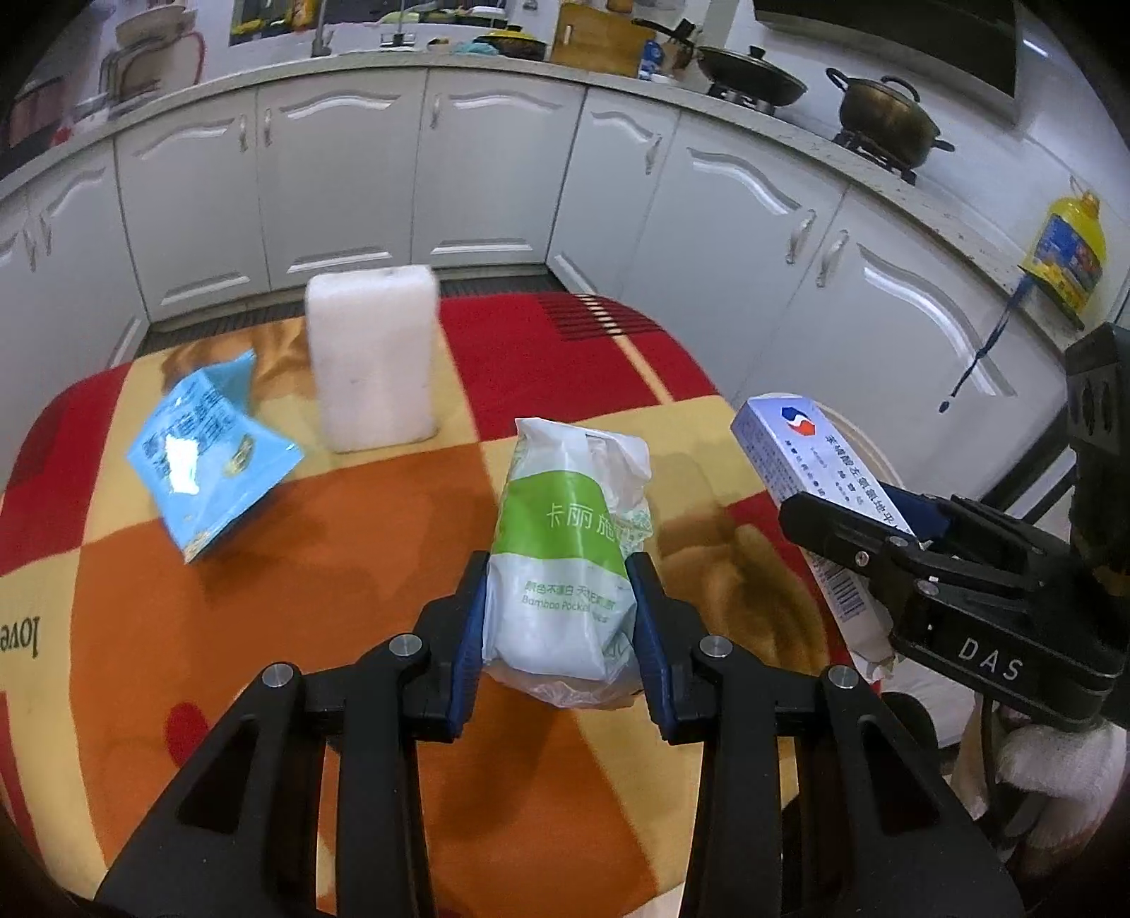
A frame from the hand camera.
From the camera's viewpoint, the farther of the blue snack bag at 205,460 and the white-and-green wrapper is the blue snack bag.
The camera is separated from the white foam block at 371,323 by 16.0 cm.
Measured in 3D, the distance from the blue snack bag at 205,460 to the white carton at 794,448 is 25.3 cm.
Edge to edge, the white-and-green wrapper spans 3.2 cm.
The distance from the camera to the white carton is 15.1 cm.
